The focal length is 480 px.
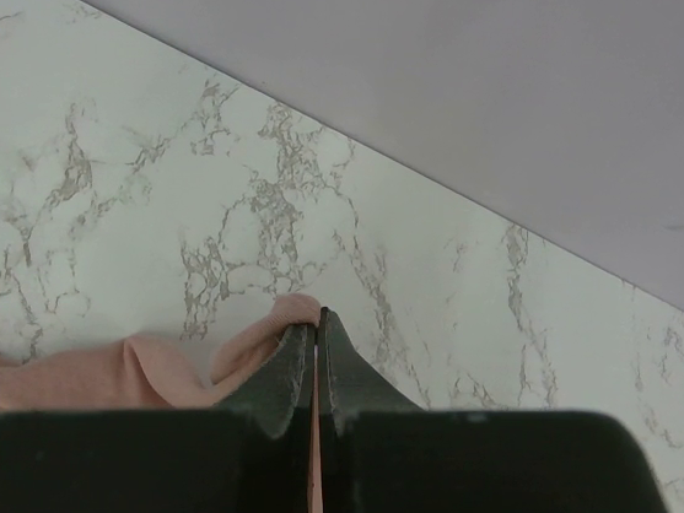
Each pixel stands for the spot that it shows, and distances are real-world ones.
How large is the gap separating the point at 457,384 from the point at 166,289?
17.5 cm

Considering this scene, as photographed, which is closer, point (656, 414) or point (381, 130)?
point (381, 130)

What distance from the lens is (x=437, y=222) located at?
29.7 centimetres

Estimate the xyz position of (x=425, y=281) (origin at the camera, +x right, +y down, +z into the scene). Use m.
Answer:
(0.049, 0.015, 0.288)

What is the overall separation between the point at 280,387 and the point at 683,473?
0.383 m

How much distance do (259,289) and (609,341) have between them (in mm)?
247

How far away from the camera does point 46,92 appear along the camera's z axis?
8.84 inches

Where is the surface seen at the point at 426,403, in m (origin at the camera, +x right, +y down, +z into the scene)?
(0.048, 0.085, 0.278)

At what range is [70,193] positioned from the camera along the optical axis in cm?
22.3

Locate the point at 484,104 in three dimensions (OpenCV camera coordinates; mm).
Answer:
(64, -69, 220)

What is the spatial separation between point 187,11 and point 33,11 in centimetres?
7.8

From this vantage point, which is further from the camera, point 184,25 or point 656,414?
point 656,414

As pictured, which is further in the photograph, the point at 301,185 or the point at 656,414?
the point at 656,414

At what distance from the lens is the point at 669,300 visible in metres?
0.356

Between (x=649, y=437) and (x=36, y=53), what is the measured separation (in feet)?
1.444

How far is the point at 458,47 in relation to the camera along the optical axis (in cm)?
19.2

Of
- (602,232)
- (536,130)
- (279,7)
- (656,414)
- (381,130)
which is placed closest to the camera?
(279,7)

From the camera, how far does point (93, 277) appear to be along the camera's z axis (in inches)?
8.75

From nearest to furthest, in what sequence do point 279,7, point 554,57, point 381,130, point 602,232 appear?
point 554,57
point 279,7
point 381,130
point 602,232

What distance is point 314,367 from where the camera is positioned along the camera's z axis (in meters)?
0.100

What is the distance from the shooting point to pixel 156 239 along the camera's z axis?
9.25 inches

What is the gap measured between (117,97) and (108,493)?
9.75 inches

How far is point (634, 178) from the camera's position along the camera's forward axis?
0.235 m
